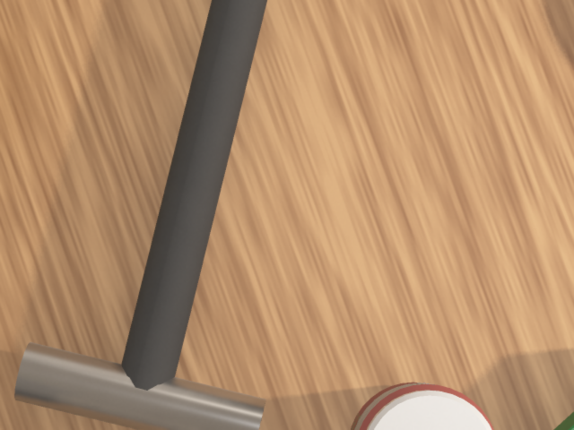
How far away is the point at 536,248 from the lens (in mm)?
854

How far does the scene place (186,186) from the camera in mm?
831

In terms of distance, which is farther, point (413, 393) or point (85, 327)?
point (85, 327)

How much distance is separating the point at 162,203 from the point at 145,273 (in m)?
0.03

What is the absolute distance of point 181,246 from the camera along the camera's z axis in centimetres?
82.8

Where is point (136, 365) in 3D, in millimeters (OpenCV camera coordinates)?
(-67, 67, 825)

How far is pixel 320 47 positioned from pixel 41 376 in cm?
19.9

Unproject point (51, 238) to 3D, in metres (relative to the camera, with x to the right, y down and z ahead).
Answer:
(-0.109, 0.011, 0.854)

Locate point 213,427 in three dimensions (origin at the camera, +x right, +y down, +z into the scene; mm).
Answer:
(-32, 95, 822)

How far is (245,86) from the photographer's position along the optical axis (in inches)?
33.26

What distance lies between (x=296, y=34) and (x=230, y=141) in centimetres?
6.3

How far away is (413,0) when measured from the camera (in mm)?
863

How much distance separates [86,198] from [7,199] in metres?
0.04

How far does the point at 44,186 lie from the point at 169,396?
0.12m

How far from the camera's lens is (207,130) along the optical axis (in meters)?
0.83

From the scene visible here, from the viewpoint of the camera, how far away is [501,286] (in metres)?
0.85

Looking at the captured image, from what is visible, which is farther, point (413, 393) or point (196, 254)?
point (196, 254)

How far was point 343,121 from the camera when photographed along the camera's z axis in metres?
0.86

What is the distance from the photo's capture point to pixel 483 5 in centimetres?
86.3

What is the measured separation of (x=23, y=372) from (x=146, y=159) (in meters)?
0.11
